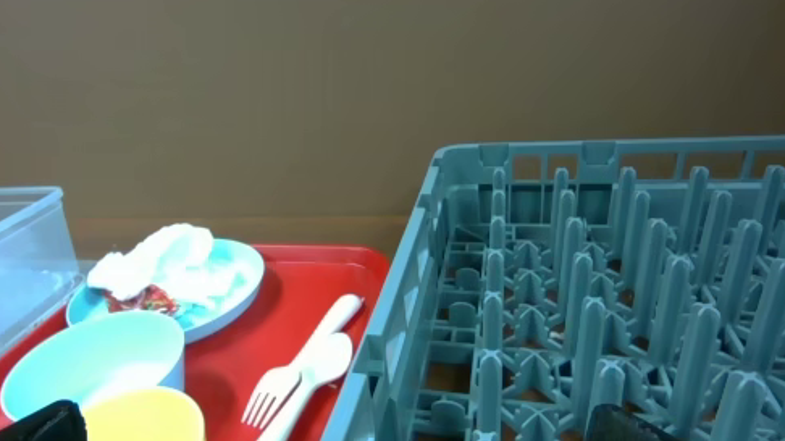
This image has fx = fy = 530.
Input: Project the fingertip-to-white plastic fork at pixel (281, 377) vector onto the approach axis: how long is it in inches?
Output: 8.8 in
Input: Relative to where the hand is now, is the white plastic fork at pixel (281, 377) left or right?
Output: left
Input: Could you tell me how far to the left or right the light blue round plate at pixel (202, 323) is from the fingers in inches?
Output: left 4.4 in
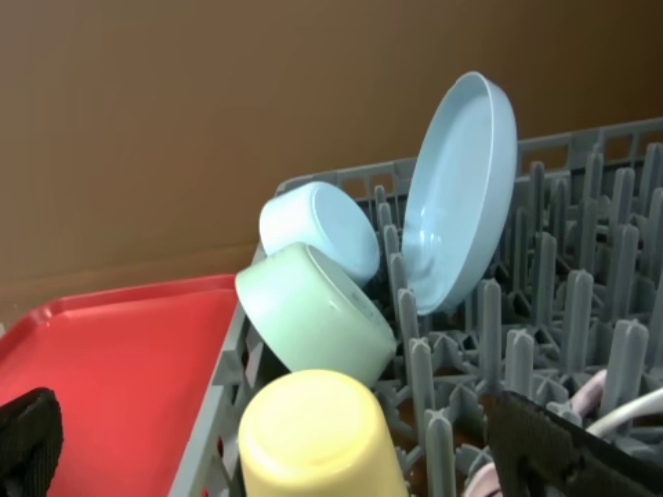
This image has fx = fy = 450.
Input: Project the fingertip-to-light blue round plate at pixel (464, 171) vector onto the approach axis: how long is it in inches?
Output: 11.6 in
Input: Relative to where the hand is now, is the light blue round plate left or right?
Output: right
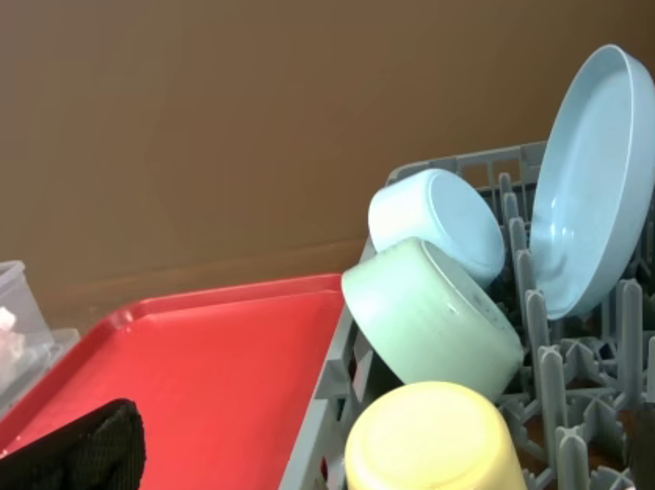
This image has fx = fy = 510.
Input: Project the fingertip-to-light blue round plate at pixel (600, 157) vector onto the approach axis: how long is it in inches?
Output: 11.6 in
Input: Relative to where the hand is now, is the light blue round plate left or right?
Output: right
